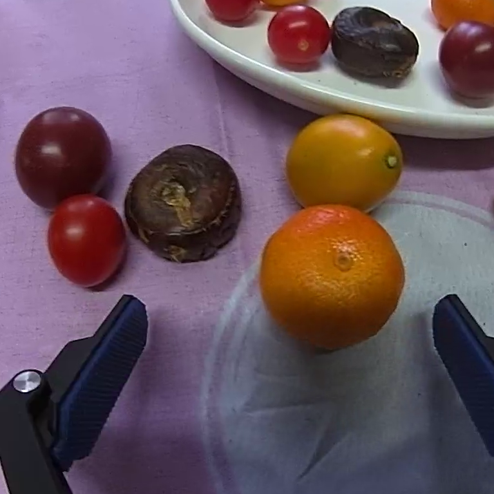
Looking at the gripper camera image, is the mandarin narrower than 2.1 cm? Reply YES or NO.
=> NO
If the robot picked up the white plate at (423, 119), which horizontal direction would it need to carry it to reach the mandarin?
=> left
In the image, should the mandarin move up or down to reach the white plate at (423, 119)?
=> up
